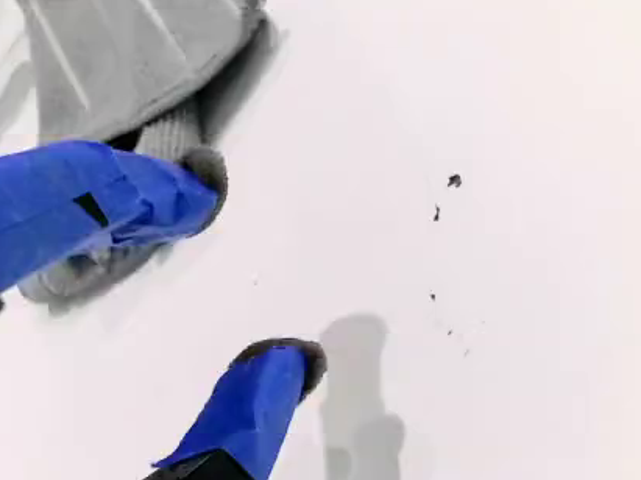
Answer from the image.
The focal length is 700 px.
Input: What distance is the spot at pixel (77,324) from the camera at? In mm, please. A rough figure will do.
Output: 254 mm.
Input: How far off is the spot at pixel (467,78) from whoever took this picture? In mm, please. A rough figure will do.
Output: 166 mm.
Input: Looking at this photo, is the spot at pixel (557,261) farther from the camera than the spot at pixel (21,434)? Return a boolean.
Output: False
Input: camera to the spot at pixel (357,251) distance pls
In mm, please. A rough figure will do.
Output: 170 mm.
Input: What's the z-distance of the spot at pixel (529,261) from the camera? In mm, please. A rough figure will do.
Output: 136 mm.
